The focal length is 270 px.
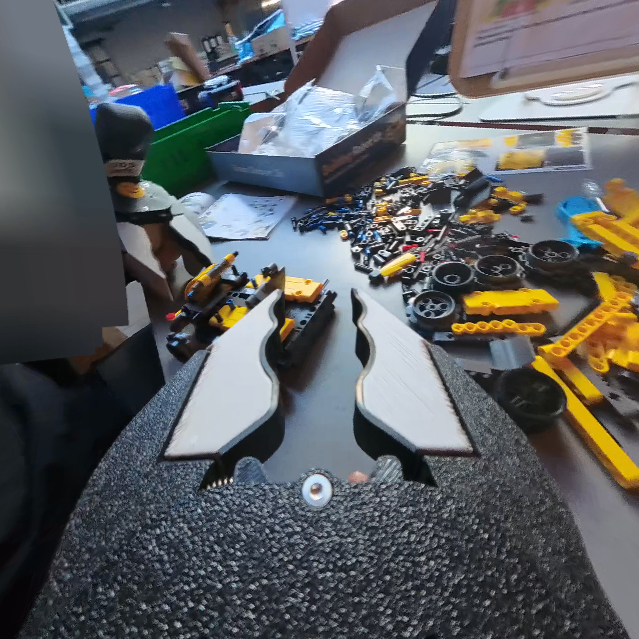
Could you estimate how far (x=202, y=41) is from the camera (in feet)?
16.087

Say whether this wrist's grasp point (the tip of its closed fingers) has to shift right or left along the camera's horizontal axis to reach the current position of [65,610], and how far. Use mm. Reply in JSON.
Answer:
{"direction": "left", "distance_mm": 38}

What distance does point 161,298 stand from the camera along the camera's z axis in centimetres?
34.2

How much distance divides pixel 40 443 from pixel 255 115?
0.580m

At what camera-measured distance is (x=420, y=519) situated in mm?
48

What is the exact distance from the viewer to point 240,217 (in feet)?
1.435

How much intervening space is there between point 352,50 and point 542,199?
0.586 meters

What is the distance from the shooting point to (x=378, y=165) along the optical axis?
44.6 cm

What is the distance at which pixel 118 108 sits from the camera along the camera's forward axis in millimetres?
241

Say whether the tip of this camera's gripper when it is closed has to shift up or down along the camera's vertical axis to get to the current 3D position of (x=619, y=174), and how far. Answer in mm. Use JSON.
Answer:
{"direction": "up", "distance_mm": 136}

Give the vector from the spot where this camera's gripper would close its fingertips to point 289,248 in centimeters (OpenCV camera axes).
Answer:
(-3.8, -7.8, 19.2)

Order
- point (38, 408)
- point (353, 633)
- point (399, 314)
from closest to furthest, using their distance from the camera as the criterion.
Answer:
point (353, 633) < point (399, 314) < point (38, 408)

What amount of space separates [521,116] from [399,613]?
61.3 cm

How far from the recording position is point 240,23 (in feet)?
15.359

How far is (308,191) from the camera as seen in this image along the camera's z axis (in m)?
0.412

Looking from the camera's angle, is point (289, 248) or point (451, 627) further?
point (289, 248)

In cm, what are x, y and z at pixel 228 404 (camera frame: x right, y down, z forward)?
(-2.5, 2.3, 7.3)

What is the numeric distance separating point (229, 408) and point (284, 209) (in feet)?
1.325

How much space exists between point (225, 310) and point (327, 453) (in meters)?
0.129

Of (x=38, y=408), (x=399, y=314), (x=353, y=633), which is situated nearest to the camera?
(x=353, y=633)

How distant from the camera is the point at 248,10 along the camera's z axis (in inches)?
180.43

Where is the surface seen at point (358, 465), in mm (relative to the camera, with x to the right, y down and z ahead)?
(23, 87, 160)

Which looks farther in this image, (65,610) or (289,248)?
(289,248)

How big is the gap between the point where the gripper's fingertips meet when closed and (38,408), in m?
0.317

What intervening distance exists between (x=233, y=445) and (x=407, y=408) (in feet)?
0.150

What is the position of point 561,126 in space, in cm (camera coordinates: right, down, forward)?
(34.1, -27.1, 37.8)

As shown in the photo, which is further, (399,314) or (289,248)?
(289,248)
